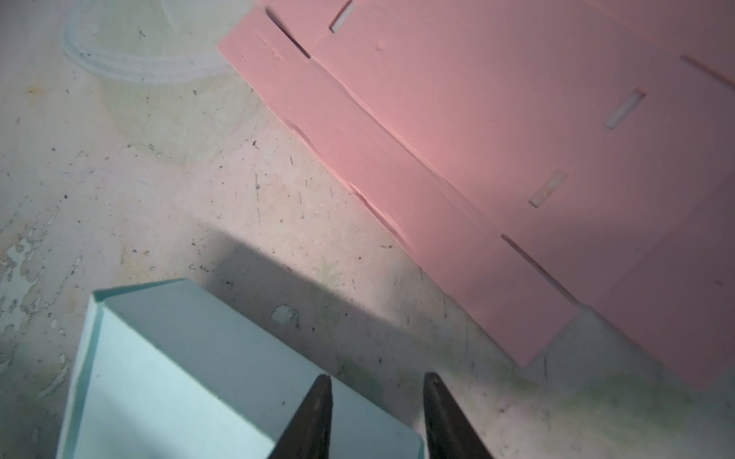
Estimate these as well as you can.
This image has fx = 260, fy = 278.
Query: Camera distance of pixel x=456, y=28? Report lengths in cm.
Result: roughly 13.8 cm
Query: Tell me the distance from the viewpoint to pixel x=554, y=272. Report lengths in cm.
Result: roughly 12.0 cm
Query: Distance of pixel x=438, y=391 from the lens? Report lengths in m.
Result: roughly 0.082 m
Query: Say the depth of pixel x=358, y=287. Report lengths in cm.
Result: roughly 14.2 cm
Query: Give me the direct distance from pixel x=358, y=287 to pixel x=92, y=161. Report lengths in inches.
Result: roughly 8.9 in
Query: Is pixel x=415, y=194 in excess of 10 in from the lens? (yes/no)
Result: no
